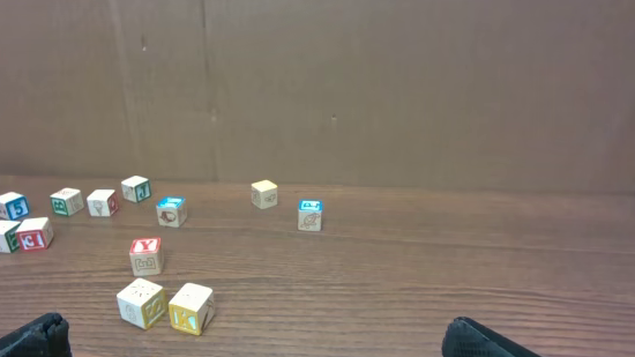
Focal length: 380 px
What's the minimum gripper opening that fits around the cream cube at pixel (x=142, y=297)?
1) 0.6 inches
2) 1.7 inches
3) 1.0 inches
4) 2.9 inches
Answer:
2)
i need the depth for the red-marked cube at pixel (x=34, y=233)
1) 8.7 inches
2) 17.9 inches
Answer:
2)
